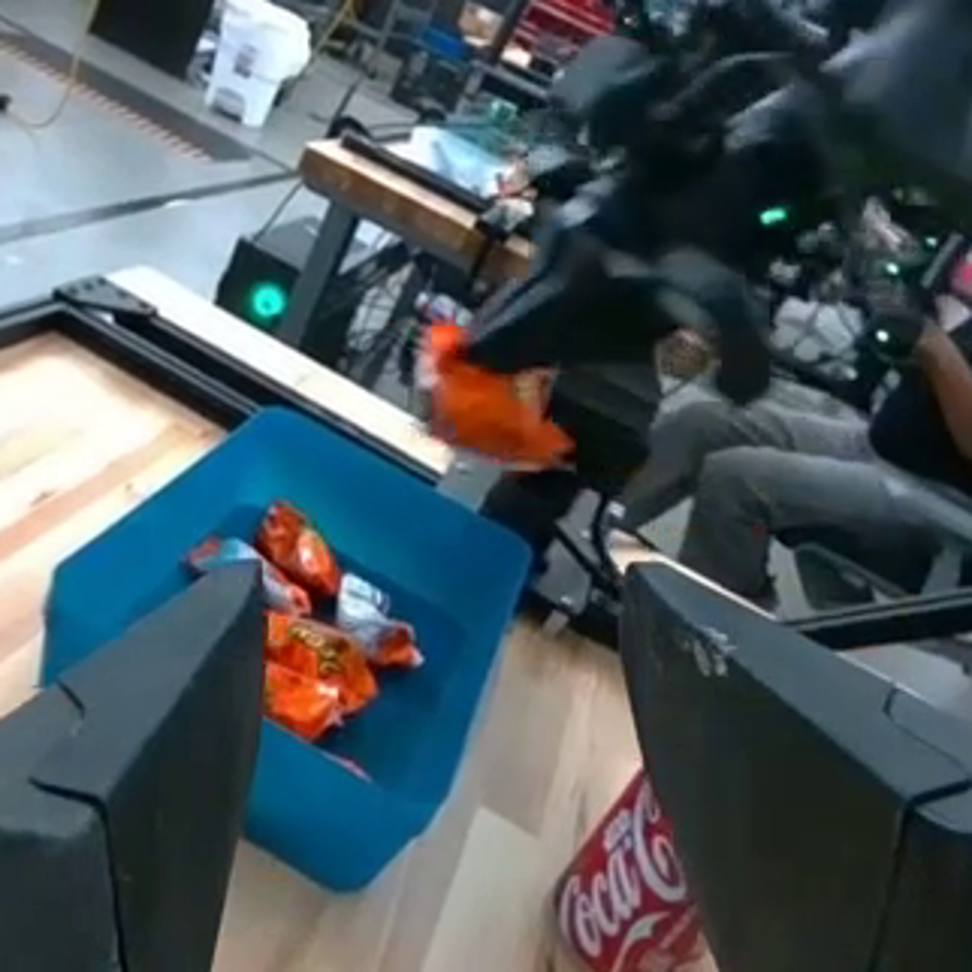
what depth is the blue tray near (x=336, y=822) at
Roughly 38.8 cm

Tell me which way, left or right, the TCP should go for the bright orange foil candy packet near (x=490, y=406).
Right

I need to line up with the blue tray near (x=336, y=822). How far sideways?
2.2 cm left

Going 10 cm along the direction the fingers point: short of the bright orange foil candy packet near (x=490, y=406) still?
Yes

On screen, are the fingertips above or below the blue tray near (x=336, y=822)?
Above

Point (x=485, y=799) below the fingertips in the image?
Yes

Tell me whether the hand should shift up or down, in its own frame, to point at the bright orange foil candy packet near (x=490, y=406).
Down

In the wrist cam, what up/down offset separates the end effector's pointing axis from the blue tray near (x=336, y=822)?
21.8 cm down

